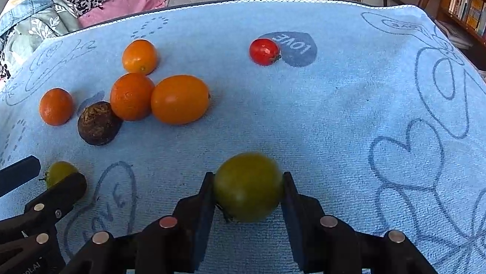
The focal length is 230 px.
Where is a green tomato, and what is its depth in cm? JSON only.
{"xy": [248, 182], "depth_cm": 9.7}
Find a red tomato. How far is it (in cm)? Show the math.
Position in the image: (264, 51)
Edge pixels: (249, 52), (279, 52)
Span in pixels = 279 - 249 = 30 px
Actual span ~ 2.7 cm
Depth = focal length * actual span / span in pixels = 230 * 2.7 / 30 = 20.7 cm
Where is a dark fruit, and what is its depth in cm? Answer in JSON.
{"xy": [99, 125], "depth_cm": 15.0}
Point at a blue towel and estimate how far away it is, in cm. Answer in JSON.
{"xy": [384, 125], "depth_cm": 15.1}
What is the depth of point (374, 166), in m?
0.13
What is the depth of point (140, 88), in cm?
15.4
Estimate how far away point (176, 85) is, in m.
0.15
